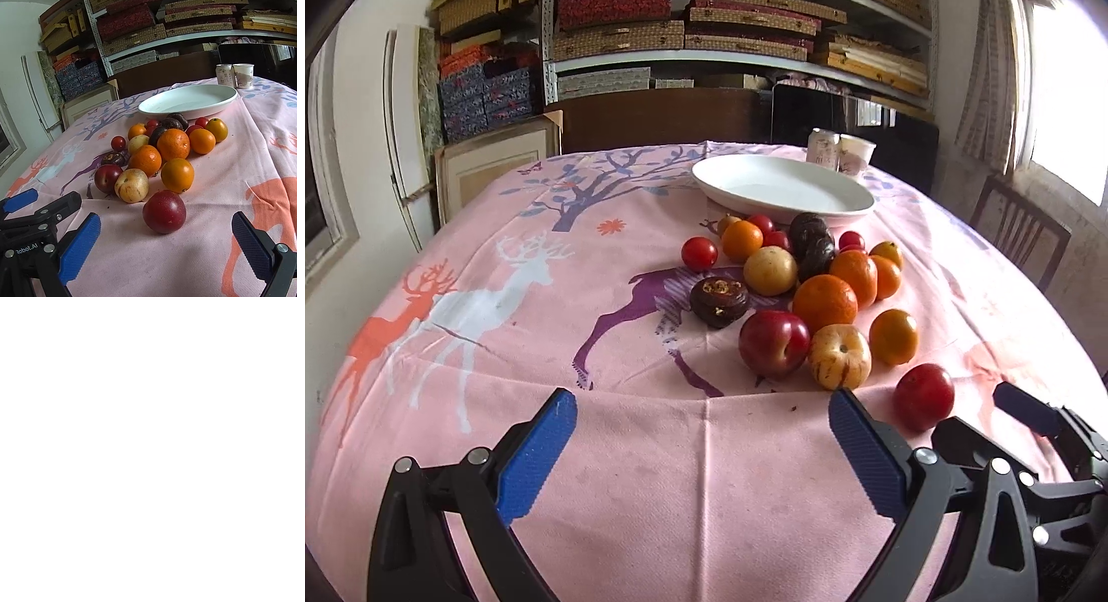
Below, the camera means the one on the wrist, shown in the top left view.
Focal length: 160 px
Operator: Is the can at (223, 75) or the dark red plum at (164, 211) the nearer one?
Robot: dark red plum
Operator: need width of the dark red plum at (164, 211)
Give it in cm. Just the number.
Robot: 3.8
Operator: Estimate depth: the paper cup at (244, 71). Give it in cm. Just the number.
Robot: 42.2
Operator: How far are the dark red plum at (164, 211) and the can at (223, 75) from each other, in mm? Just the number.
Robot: 509
